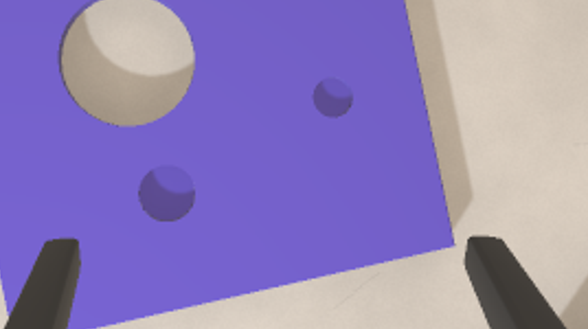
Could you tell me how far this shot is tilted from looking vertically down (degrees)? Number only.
10
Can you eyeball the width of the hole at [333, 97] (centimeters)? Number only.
1
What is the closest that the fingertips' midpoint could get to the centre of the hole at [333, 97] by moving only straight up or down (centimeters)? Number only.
4
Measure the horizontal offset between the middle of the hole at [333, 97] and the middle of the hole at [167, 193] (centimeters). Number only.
5
